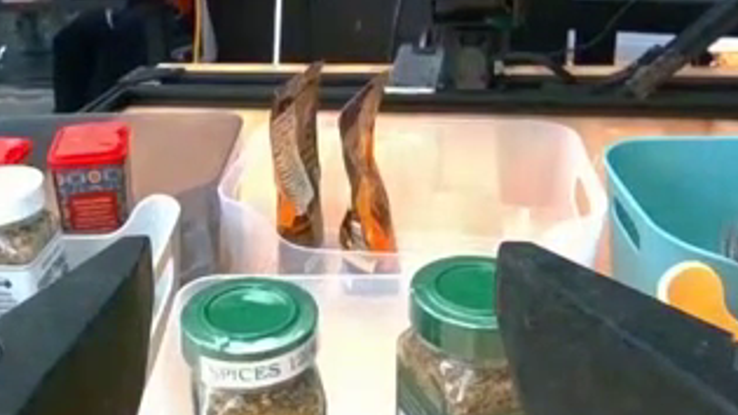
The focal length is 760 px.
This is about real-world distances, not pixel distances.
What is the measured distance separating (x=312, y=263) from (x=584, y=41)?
77.0 cm

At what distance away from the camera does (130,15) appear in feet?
7.727

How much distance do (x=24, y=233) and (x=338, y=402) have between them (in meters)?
0.169

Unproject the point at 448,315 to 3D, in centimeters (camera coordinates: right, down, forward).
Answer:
(2.4, 3.3, 25.0)

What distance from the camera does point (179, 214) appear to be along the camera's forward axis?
372 mm

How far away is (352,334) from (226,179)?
126mm

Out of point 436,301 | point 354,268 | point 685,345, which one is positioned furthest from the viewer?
point 354,268

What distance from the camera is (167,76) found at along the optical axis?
0.848 m

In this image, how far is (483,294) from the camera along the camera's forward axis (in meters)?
0.258

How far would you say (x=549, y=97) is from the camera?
0.751 meters

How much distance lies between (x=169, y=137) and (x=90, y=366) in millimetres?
436

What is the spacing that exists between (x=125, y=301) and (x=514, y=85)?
73.1 centimetres

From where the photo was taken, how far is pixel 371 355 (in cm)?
37.5

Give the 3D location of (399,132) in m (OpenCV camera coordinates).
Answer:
(0.024, -0.068, 0.690)

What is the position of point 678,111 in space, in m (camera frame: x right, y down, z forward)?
(0.276, -0.089, 0.741)

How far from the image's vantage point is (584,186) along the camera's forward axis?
453 millimetres

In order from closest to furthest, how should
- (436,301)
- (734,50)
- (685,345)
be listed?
(685,345)
(436,301)
(734,50)

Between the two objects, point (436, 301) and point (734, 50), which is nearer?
point (436, 301)

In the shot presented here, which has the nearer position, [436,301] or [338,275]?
[436,301]

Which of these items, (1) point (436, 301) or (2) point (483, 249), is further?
(2) point (483, 249)

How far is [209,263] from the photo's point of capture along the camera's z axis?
0.439 metres

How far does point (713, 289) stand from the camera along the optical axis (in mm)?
351

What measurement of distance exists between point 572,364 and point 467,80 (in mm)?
689
